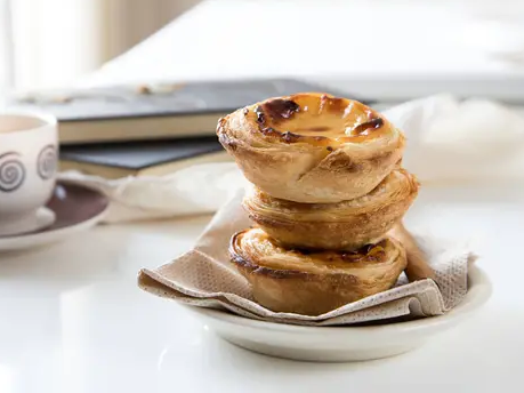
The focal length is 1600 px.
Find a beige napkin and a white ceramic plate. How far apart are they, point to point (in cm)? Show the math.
Beige napkin: pixel (236, 297), depth: about 66.8 cm
White ceramic plate: pixel (341, 336), depth: about 65.3 cm
Gap across the image: about 4.5 cm
Depth gap = 66.8 - 65.3 = 1.5 cm
Straight-line distance = sqrt(gap across the image^2 + depth gap^2) = sqrt(4.5^2 + 1.5^2) = 4.7 cm
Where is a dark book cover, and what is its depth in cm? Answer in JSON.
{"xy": [175, 99], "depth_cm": 101.9}
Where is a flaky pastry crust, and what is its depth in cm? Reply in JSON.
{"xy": [312, 147], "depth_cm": 66.8}
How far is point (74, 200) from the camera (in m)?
0.892
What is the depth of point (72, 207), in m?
0.881
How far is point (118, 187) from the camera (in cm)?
88.8
